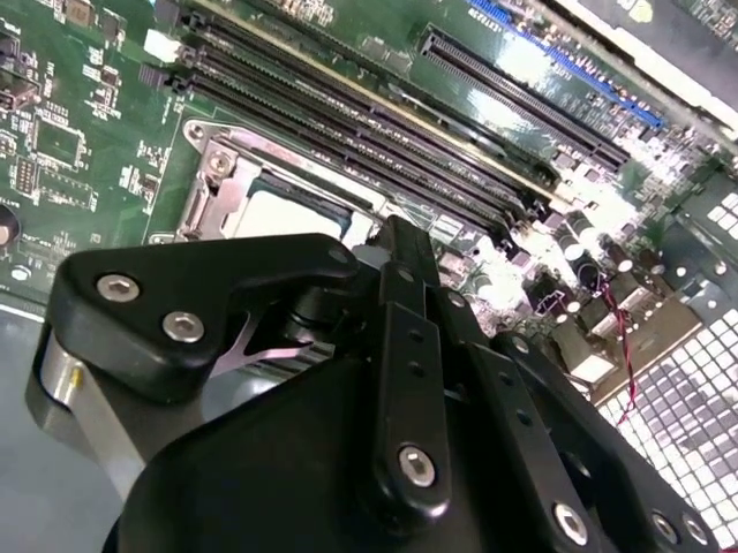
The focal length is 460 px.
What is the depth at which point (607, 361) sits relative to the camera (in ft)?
0.690

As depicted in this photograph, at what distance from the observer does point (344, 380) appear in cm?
8.4

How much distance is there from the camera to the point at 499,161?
15.1 centimetres

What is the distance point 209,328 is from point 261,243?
0.033 metres

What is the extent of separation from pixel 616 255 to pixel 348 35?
0.145m

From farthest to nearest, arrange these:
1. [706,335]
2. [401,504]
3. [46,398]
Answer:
[706,335] > [46,398] > [401,504]

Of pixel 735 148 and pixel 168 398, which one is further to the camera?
pixel 735 148

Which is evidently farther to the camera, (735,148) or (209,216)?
(209,216)

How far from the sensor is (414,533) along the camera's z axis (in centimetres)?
6.2

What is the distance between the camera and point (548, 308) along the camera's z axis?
0.212 metres

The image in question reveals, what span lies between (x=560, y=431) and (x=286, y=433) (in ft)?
0.217

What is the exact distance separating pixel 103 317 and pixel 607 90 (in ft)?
0.557

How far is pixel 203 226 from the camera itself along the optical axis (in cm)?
18.8

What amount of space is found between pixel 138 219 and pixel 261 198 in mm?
57

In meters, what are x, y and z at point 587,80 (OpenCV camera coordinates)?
(0.078, -0.068, 0.161)

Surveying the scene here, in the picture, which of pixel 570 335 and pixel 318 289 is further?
pixel 570 335

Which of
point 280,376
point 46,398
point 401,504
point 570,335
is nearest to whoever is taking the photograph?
point 401,504

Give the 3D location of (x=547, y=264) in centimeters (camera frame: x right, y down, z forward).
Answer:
(8.3, -0.4, 21.1)

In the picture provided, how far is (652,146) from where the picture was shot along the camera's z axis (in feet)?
0.584

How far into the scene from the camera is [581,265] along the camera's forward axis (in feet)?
0.669

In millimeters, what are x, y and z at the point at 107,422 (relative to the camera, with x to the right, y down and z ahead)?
(-40, 23, 70)

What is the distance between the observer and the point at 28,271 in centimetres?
20.8

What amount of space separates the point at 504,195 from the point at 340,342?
0.359 ft
